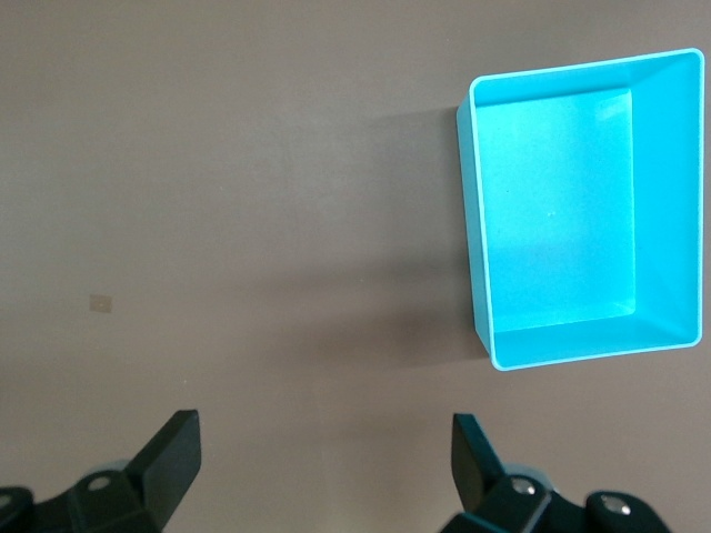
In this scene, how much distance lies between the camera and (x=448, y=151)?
546mm

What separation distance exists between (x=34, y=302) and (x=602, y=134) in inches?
30.53

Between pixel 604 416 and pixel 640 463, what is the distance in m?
0.09

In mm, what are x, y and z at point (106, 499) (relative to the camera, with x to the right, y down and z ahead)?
(-60, 55, 101)

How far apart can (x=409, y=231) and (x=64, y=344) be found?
48.6cm

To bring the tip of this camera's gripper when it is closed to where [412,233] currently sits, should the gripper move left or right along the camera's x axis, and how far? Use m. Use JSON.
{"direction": "right", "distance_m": 0.082}

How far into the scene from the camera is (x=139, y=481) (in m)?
0.11

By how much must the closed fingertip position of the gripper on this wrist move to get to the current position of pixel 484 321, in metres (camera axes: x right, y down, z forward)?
(0.162, 0.004, 0.350)

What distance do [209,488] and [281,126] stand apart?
20.04 inches

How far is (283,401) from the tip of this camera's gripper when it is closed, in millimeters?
452

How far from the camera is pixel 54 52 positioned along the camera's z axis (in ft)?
1.71

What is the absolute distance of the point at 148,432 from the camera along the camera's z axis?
59.3cm

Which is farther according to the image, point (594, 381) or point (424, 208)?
point (594, 381)

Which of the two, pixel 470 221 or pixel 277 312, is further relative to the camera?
pixel 277 312

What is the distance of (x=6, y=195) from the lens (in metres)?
0.55

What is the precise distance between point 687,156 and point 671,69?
99 millimetres

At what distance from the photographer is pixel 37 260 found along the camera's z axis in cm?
55.7

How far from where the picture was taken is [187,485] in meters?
0.14

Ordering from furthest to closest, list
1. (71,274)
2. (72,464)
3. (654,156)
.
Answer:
(72,464) → (71,274) → (654,156)

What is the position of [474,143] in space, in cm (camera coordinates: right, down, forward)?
(12.7, -13.6, 46.8)

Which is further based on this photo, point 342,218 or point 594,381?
point 594,381

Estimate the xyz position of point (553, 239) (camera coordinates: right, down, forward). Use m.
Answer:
(0.259, -0.038, 0.568)

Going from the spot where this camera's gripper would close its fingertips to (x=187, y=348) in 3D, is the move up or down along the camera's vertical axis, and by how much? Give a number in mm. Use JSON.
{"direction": "down", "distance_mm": 48}

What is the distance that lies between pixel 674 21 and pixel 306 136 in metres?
0.48

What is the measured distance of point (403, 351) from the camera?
58.2 centimetres

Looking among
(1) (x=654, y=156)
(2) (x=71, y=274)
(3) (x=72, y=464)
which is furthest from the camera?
(3) (x=72, y=464)

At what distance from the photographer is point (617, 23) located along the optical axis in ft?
1.72
